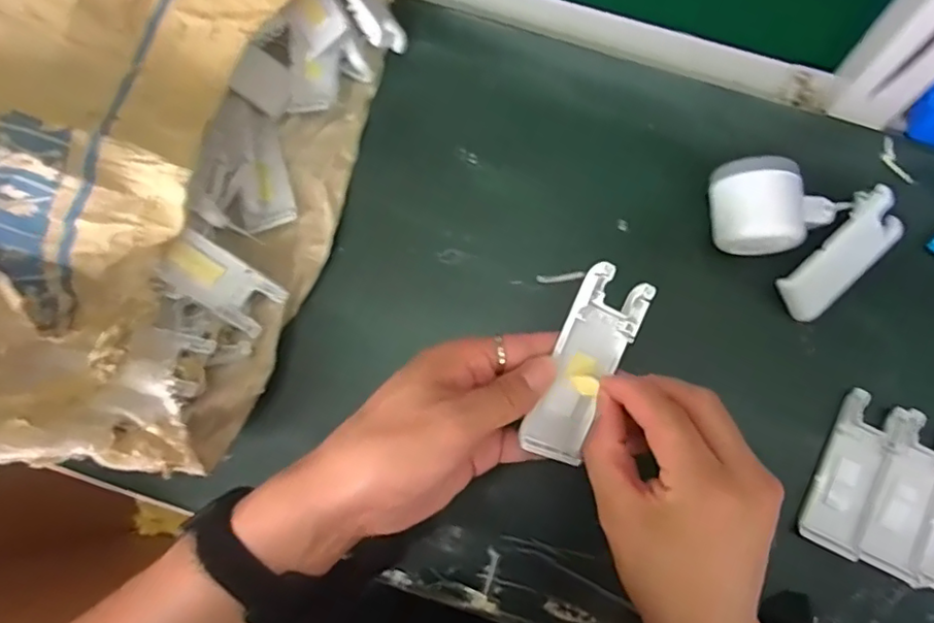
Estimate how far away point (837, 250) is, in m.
0.423
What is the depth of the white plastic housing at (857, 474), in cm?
41.5
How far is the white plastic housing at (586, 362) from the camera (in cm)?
33.1
